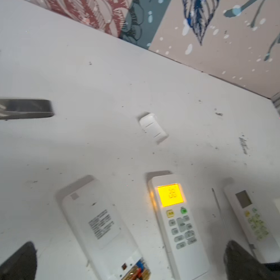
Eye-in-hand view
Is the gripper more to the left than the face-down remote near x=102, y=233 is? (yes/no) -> No
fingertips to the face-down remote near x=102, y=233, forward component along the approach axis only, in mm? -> 89 mm ahead.
